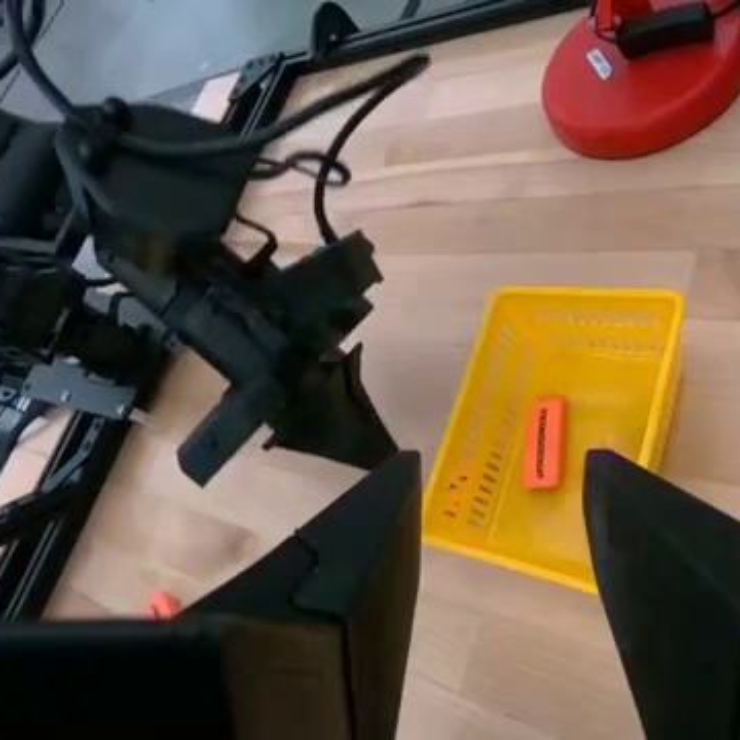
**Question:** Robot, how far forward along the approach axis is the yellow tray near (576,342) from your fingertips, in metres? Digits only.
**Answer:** 0.288

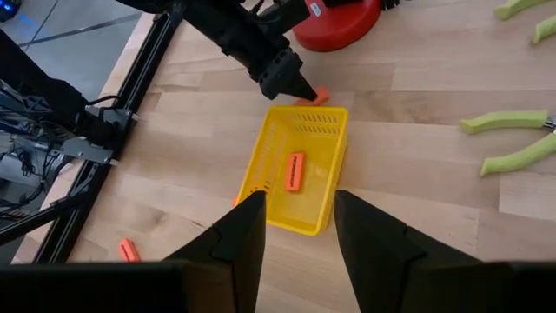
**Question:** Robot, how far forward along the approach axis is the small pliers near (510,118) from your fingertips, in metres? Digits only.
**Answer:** 0.190

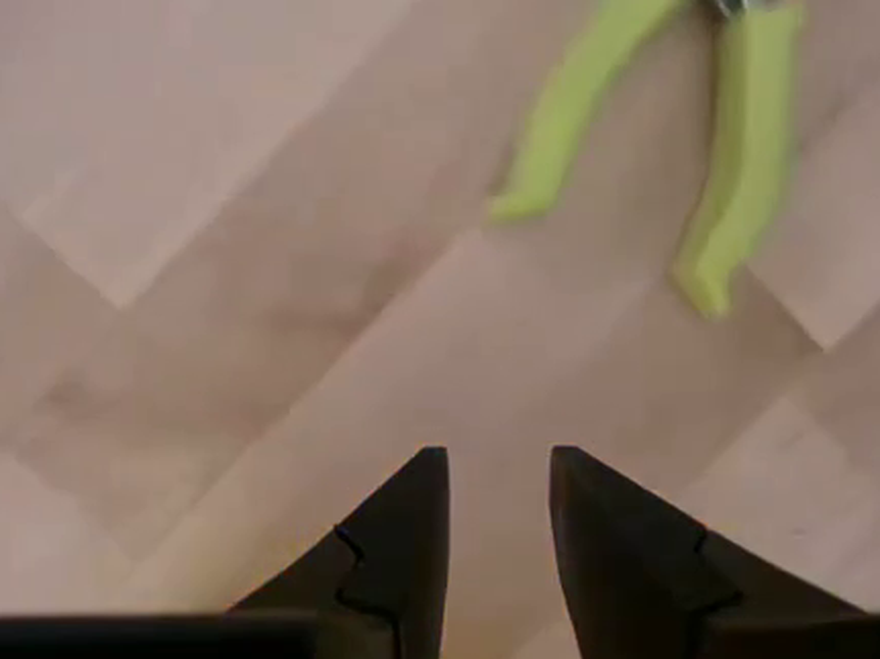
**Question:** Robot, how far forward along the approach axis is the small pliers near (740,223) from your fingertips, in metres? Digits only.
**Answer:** 0.069

